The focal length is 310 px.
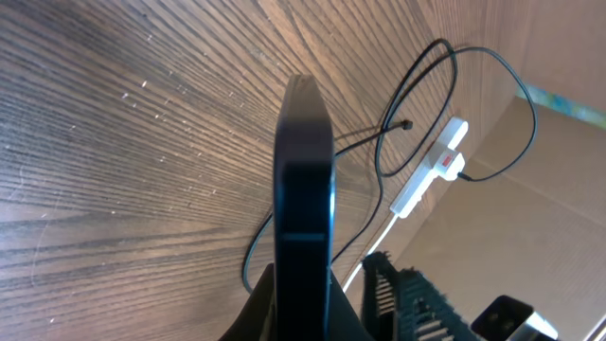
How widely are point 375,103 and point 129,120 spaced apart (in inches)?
9.62

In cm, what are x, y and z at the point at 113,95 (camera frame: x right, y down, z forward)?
(-9.3, -3.7, 14.9)

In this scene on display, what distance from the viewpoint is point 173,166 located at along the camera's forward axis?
195 mm

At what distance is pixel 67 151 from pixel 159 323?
0.191m

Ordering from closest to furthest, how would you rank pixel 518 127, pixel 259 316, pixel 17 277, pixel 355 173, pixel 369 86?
pixel 259 316, pixel 17 277, pixel 369 86, pixel 355 173, pixel 518 127

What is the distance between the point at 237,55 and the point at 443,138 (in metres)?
0.470

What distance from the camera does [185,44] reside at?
16.0 centimetres

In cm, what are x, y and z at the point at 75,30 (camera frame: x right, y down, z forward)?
(-9.5, -5.8, 12.6)

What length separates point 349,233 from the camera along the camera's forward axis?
49.7 centimetres

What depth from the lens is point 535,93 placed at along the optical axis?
2.684 ft

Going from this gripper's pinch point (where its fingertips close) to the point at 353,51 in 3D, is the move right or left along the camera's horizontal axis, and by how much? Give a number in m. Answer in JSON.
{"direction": "right", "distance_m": 0.043}

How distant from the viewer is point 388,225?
0.599m

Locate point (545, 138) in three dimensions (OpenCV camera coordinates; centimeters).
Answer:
(64.8, -8.6, 81.6)

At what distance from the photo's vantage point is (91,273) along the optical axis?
0.194 meters

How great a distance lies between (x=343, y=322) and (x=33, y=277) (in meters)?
0.194

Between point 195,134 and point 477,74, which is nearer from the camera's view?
point 195,134

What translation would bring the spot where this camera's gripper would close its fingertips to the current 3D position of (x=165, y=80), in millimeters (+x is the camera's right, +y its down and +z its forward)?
(-73, -82, 67)

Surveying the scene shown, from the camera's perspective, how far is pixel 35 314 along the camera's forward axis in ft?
0.598

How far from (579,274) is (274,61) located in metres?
0.906

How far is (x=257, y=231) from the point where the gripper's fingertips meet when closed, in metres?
0.215

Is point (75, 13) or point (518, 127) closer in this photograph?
point (75, 13)

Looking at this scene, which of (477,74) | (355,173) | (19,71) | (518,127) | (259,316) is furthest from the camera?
(518,127)

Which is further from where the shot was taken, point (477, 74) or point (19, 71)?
point (477, 74)

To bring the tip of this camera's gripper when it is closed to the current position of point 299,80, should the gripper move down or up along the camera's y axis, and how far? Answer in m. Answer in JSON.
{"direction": "up", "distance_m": 0.063}

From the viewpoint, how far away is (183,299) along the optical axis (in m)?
0.277

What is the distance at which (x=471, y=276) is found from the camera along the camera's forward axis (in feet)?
2.710

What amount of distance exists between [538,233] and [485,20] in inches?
24.35
